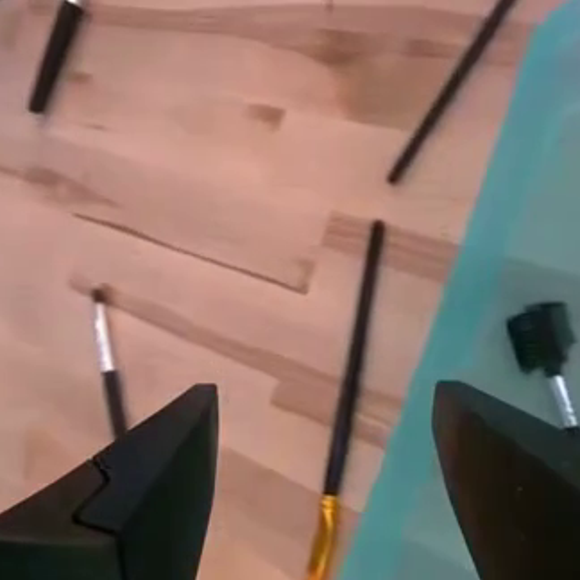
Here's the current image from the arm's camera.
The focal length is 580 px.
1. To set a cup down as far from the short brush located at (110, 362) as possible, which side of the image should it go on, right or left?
Right
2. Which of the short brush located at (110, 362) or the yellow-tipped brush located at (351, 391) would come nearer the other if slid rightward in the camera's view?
The short brush
